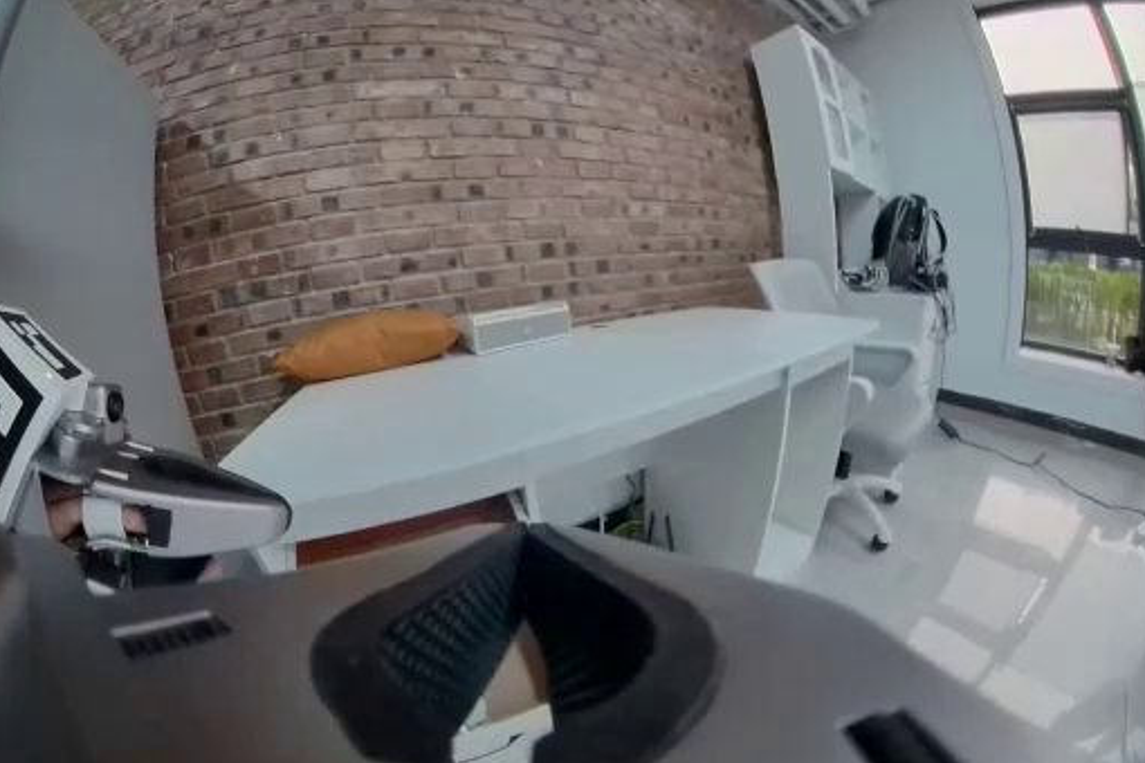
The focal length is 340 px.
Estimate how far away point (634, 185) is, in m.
0.989
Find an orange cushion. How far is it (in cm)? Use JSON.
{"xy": [380, 339], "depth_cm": 64.0}
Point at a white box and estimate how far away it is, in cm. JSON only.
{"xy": [486, 333], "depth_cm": 70.9}
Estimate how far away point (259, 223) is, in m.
0.632
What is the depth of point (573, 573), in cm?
8.2
